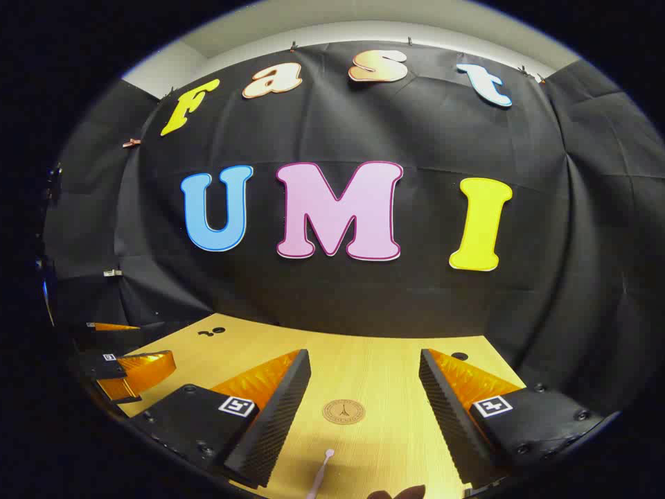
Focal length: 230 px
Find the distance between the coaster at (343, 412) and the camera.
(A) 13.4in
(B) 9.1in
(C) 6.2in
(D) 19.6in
(A) 13.4in

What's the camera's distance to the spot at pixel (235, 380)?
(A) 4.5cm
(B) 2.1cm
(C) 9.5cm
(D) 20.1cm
(C) 9.5cm

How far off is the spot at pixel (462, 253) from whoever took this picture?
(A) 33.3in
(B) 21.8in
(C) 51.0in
(B) 21.8in

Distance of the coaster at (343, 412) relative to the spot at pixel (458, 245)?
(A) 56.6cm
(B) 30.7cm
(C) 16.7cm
(A) 56.6cm

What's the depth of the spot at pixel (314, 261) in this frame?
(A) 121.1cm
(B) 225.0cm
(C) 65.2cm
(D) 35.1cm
(C) 65.2cm

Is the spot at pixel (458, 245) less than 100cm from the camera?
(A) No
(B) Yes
(B) Yes

